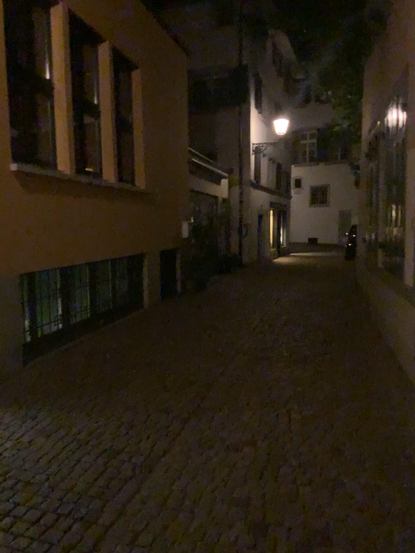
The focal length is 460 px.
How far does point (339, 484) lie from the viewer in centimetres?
269

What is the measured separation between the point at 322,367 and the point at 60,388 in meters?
2.60

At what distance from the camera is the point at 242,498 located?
2.58 metres

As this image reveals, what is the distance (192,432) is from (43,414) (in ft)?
4.05

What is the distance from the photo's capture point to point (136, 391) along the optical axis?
4.22 m

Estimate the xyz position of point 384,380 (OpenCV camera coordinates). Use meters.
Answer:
(1.67, 1.03, 4.29)

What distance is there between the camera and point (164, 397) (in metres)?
4.08

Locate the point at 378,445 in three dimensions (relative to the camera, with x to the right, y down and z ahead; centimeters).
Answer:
(116, 118, 310)

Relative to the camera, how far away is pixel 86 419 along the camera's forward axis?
11.8ft

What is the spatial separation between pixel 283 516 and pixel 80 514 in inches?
42.8

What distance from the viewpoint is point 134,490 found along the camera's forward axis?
269 centimetres

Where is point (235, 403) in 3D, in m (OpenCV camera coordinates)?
(0.25, 1.14, 3.91)

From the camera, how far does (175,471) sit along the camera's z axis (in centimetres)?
289

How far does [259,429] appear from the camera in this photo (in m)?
3.41

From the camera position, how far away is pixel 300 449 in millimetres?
3100
